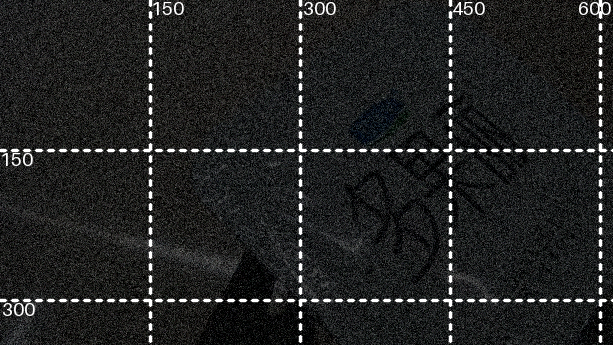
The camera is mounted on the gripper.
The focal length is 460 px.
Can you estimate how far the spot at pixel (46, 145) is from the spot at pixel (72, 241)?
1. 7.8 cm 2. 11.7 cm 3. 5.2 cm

3

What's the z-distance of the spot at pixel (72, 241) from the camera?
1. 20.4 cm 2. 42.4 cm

1

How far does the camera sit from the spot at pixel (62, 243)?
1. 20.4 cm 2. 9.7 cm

1

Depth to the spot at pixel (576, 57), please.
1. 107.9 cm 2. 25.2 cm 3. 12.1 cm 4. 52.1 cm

2

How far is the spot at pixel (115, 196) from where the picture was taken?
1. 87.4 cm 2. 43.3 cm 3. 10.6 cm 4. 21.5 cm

4

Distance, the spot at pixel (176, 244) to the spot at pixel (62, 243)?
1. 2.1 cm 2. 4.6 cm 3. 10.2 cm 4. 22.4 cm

2

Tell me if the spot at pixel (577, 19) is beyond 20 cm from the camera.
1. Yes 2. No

1

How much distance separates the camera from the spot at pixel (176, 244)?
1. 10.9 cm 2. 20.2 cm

2

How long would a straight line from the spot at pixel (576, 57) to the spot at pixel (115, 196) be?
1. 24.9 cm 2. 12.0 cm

1

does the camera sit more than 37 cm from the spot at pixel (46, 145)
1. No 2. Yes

1

